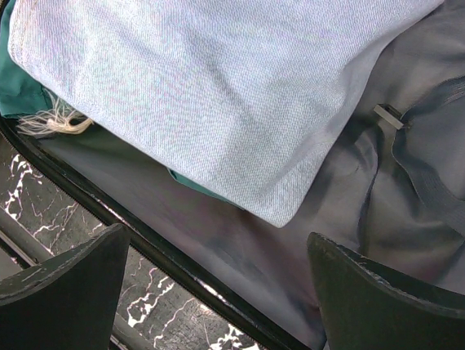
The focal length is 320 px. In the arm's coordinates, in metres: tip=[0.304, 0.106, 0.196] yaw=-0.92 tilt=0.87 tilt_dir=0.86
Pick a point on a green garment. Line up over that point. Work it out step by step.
Green garment: pixel (19, 96)
Going straight down, the gripper lands at: (257, 216)
Gap right in the image: about -0.189 m
Gap up in the image: about 0.105 m
Image right, in the arm's axes = (cos(yaw), sin(yaw)) = (cos(-0.92), sin(-0.92)) = (0.606, -0.796)
Image up, in the arm's axes = (-sin(yaw), cos(yaw)) = (0.796, 0.606)
Move = gap right * image right + gap up * image up = -0.189 * (0.606, -0.796) + 0.105 * (0.796, 0.606) = (-0.031, 0.214) m
New position = tip + move = (0.304, 0.106) + (-0.031, 0.214) = (0.273, 0.320) m
Length of the move = sqrt((-0.031)^2 + 0.214^2) = 0.216 m
Lined up to begin with (within 0.02 m)? 0.216 >= 0.02, so no
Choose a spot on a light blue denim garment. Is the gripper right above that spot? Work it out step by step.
Light blue denim garment: pixel (236, 91)
Going straight down, the gripper lands at: (257, 216)
Gap right in the image: about -0.004 m
Gap up in the image: about 0.094 m
Image right, in the arm's axes = (cos(yaw), sin(yaw)) = (cos(-0.92), sin(-0.92)) = (0.606, -0.796)
Image up, in the arm's axes = (-sin(yaw), cos(yaw)) = (0.796, 0.606)
Move = gap right * image right + gap up * image up = -0.004 * (0.606, -0.796) + 0.094 * (0.796, 0.606) = (0.072, 0.060) m
New position = tip + move = (0.304, 0.106) + (0.072, 0.060) = (0.376, 0.166) m
Length of the move = sqrt(0.072^2 + 0.060^2) = 0.094 m
Lined up (within 0.02 m)? 0.094 >= 0.02, so no
